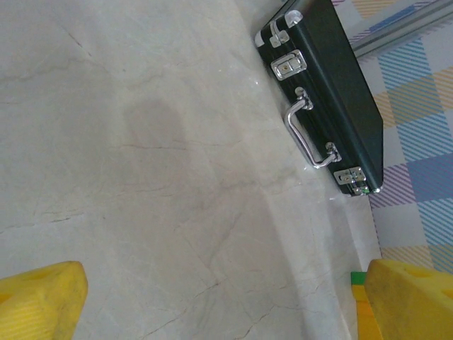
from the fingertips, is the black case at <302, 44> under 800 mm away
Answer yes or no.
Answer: yes
